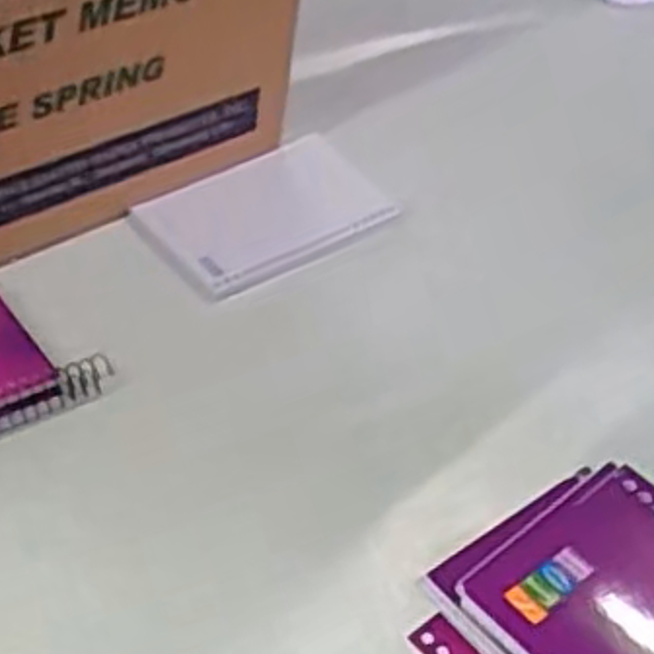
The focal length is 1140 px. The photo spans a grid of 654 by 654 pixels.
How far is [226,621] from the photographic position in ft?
1.516

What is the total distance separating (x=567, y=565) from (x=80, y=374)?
26.8 centimetres

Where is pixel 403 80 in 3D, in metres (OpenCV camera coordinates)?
(0.049, -0.159, 0.773)

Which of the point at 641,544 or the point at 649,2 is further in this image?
the point at 649,2

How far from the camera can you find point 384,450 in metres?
0.546

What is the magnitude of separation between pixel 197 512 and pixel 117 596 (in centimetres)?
5.5

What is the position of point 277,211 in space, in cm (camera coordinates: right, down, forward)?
(-2.8, -6.3, 64.5)

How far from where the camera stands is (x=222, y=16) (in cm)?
60.1

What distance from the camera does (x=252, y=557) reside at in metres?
0.485

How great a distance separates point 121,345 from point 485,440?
7.34 inches

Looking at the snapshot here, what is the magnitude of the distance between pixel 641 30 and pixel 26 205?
50.1 centimetres

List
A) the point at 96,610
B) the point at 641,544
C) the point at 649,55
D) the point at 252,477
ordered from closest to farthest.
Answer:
the point at 641,544
the point at 96,610
the point at 252,477
the point at 649,55

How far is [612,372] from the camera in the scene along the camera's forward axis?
0.611 metres

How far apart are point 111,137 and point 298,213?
11.1 centimetres

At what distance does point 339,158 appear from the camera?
68.9cm

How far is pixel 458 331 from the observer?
2.075ft

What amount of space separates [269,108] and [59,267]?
0.510 ft

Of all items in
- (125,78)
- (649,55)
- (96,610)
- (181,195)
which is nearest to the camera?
(96,610)

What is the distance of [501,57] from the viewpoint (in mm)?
802

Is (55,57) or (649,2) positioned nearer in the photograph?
(55,57)

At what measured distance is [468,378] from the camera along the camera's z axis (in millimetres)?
606

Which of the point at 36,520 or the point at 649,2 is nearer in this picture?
the point at 36,520

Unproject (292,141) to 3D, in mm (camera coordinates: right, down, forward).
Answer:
(-21, -109, 699)
